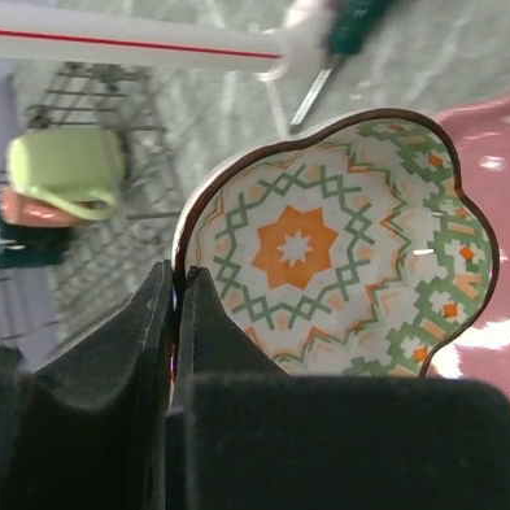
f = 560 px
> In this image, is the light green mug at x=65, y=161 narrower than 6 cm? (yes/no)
no
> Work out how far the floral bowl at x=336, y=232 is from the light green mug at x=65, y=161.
~435 mm
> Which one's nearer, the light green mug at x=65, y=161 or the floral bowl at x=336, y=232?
I'd say the floral bowl.
